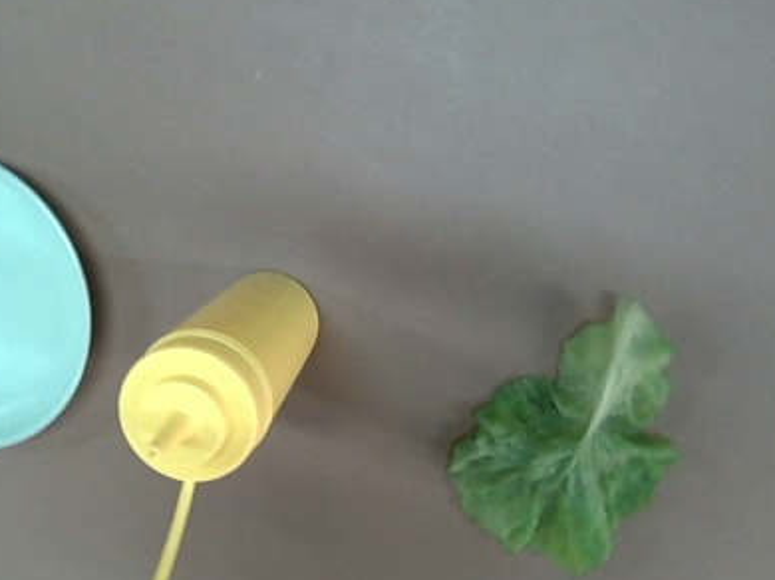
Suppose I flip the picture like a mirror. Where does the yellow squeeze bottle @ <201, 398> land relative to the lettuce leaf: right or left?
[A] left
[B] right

[B]

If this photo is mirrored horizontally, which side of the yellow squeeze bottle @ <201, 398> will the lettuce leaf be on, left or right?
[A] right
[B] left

[B]

